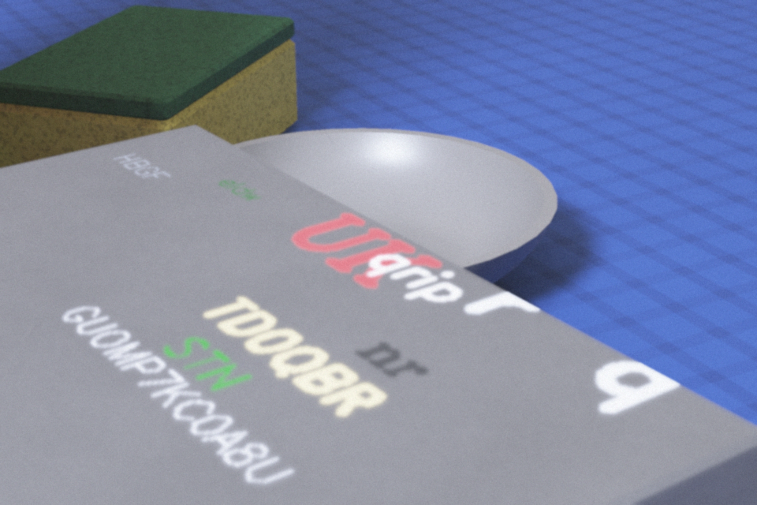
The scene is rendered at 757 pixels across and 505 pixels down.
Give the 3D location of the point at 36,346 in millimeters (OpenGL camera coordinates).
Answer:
(-41, -11, -169)

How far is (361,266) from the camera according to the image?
189mm

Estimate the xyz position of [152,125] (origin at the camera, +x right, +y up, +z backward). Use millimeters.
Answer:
(-58, 33, -360)

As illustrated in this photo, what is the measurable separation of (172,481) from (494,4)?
0.46m

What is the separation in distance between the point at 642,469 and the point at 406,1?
46.4 cm

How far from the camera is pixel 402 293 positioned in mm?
181

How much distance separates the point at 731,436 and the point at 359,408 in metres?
0.04

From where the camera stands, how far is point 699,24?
55.1 centimetres

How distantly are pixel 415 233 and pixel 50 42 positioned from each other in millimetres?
239

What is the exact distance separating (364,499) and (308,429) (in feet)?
0.05

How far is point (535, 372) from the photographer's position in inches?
6.38

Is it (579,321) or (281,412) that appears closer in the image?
(281,412)

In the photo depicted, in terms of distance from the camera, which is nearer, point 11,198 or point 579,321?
point 11,198

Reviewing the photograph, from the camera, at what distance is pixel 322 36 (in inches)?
21.21

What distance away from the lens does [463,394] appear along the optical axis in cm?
15.8

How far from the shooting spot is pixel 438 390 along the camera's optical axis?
6.24 inches

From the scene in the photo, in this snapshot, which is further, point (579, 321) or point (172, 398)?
point (579, 321)

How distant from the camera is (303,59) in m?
0.51

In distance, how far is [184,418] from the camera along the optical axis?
0.503 ft

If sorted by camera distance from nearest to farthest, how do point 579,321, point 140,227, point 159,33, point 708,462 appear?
point 708,462
point 140,227
point 579,321
point 159,33

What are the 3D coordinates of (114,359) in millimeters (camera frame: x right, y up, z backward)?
(-31, -13, -166)

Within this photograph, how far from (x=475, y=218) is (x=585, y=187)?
5.4 cm

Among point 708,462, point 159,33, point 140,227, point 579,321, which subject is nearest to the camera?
point 708,462
